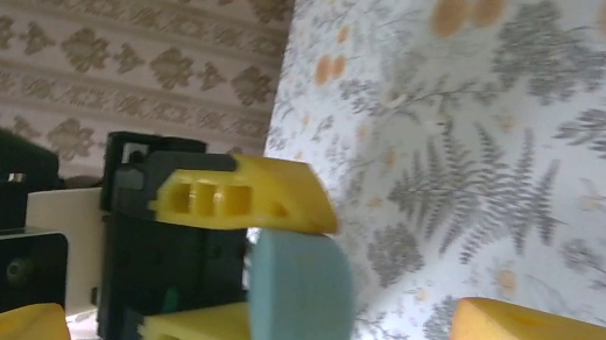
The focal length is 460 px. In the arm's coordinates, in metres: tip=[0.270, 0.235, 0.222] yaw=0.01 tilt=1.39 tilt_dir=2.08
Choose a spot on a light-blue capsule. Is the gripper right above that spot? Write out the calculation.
Light-blue capsule: pixel (301, 302)
Where the gripper would land: right of the image
Gap right in the image ≈ -0.020 m
Gap up in the image ≈ 0.011 m
Image right, in the arm's axes = (cos(yaw), sin(yaw)) = (cos(0.01), sin(0.01)) = (1.000, 0.010)
Image up, in the arm's axes = (-sin(yaw), cos(yaw)) = (-0.010, 1.000)
Move = gap right × image right + gap up × image up = -0.020 × (1.000, 0.010) + 0.011 × (-0.010, 1.000) = (-0.020, 0.011) m
New position = tip + move = (0.270, 0.235) + (-0.020, 0.011) = (0.250, 0.246) m
Length of the move = √((-0.020)² + 0.011²) = 0.023 m
Lined up (within 0.02 m)? 0.023 ≥ 0.02, so no
